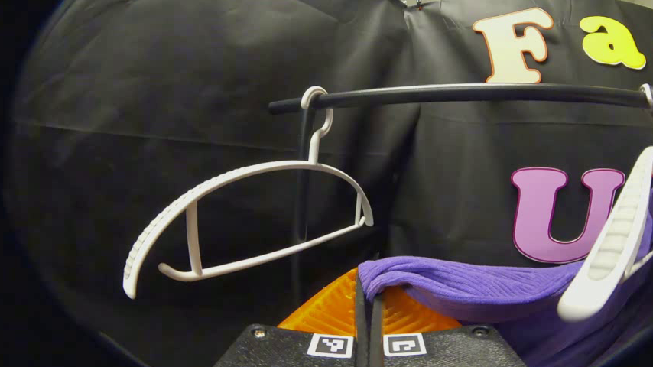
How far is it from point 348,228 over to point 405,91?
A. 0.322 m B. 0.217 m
B.
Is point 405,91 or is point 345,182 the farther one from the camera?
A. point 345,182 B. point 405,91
A.
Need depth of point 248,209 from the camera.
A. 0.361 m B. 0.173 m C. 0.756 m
A.
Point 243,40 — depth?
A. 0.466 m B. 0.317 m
B.
